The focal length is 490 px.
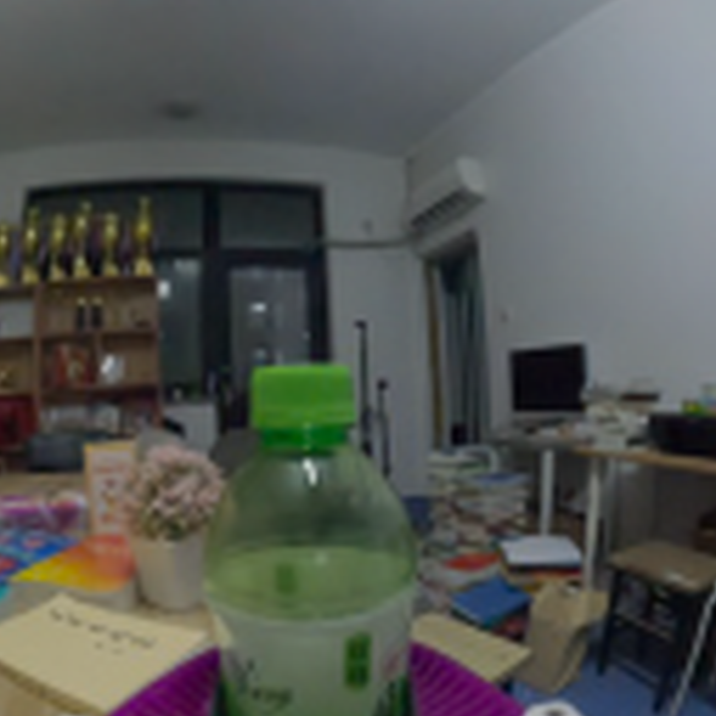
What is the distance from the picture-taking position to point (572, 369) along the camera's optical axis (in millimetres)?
2299

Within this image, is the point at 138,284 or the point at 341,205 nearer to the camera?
the point at 138,284

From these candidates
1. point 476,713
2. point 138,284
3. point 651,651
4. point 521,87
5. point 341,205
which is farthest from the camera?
point 341,205

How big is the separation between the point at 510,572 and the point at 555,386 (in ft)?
3.622

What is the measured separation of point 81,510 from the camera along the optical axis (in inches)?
28.44

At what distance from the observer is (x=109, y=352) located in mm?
2970

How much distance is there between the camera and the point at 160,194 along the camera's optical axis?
334.5 cm

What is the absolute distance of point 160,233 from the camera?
332.2 centimetres

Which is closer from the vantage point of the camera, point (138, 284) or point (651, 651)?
point (651, 651)

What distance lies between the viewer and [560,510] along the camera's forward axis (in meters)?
2.349

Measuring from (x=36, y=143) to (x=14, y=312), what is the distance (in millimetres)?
1364

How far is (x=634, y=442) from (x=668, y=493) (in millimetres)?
511

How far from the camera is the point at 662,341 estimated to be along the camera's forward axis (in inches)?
73.92

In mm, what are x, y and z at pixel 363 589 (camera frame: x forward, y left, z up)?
(93, -2, -47)

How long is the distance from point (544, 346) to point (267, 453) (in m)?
2.610

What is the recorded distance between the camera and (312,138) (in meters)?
3.701

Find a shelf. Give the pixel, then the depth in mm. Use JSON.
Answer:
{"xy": [36, 346], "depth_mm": 2604}

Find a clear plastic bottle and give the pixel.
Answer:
(312, 673)

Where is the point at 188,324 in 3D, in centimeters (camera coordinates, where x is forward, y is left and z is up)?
(335.1, 118.1, 27.0)
